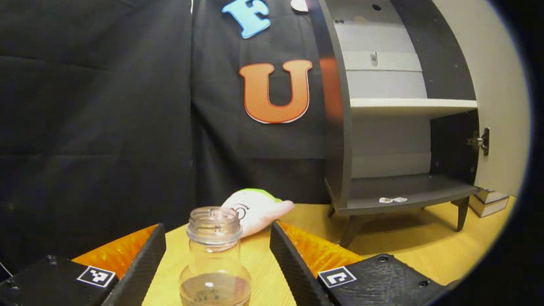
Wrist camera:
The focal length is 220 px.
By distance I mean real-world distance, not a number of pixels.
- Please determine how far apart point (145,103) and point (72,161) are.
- 0.38 metres
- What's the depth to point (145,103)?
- 0.68 metres
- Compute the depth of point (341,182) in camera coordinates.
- 0.35 metres
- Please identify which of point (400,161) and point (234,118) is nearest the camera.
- point (400,161)
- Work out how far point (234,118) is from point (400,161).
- 0.66 metres
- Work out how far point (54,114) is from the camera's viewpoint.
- 0.39 metres
